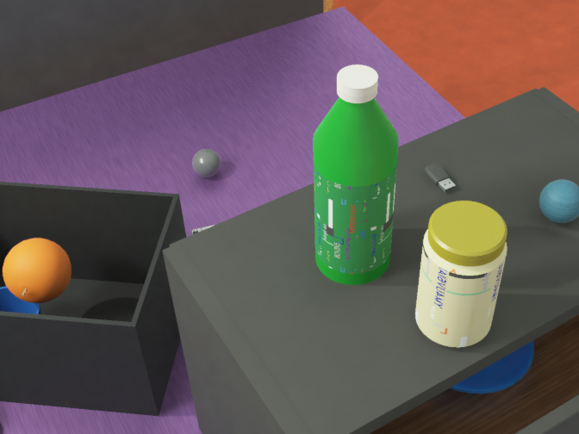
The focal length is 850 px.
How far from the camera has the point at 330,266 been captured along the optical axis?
0.73 meters

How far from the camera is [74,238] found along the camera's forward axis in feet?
3.58

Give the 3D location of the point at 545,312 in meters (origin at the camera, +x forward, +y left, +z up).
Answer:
(0.705, -0.215, -0.080)

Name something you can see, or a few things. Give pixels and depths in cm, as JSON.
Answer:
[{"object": "plug", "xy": [439, 177], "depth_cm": 81.5}, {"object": "bottle", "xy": [354, 182], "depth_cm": 64.8}, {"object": "ball", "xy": [562, 201], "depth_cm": 75.0}, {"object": "jar", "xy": [460, 273], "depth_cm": 61.5}]

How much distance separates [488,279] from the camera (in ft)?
2.04

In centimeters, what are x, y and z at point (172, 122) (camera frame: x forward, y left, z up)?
(138.7, 19.0, 15.4)

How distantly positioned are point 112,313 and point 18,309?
0.380 ft

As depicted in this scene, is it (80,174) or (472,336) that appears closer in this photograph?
(472,336)

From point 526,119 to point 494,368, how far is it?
0.26 metres

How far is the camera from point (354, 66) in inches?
24.73

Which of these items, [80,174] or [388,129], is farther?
[80,174]

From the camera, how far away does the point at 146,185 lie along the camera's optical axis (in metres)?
1.28

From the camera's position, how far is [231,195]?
125.9 cm

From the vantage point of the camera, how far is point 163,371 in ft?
3.29

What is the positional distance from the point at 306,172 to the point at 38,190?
417mm

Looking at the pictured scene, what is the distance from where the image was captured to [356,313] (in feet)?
2.33

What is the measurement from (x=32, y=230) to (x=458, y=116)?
0.69 metres
